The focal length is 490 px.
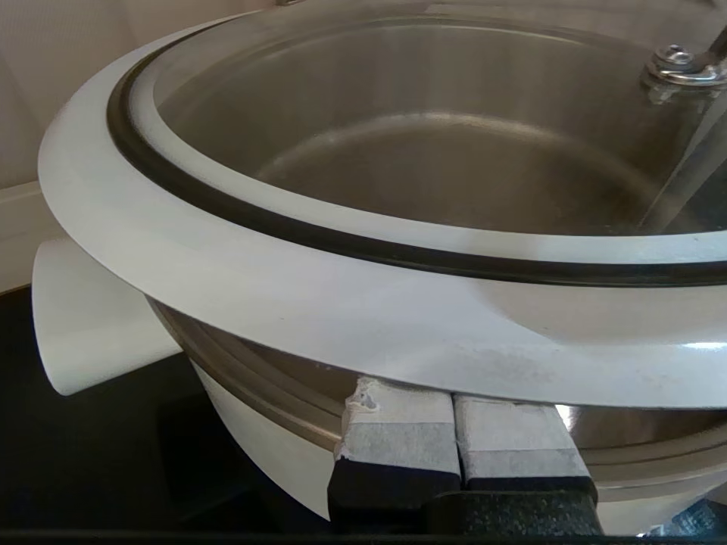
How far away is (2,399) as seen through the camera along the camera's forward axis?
0.909 ft

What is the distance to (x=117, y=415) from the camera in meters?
0.27

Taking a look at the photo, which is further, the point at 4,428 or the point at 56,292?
the point at 4,428

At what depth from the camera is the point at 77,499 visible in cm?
23.7

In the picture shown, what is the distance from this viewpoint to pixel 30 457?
0.25m

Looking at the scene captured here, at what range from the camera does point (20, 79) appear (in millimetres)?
320

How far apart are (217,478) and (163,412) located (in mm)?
51

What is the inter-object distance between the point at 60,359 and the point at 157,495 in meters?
0.09

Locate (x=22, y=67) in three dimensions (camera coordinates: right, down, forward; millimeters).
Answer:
(-210, -127, 317)

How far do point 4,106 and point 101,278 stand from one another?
0.21 meters

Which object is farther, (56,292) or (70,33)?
(70,33)

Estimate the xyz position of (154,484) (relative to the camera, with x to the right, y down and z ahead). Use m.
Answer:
(-0.100, 0.102, 0.240)

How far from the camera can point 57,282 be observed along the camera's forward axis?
0.20 m

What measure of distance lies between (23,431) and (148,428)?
0.06m

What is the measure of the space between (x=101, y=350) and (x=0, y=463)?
0.12 m

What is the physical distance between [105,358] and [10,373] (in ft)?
0.47

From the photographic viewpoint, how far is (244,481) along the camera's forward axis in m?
0.24

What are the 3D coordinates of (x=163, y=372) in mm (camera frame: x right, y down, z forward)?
(-113, 57, 285)

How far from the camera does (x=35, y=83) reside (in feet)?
1.06

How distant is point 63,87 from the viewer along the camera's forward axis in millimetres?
333
